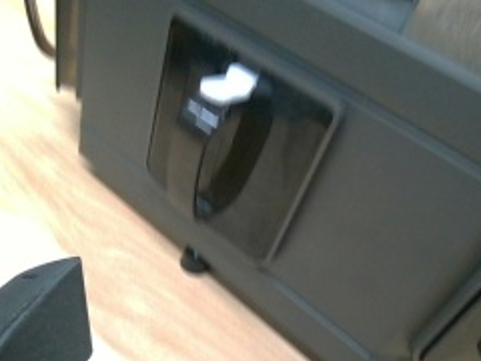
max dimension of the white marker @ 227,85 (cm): 2
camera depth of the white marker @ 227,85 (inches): 6
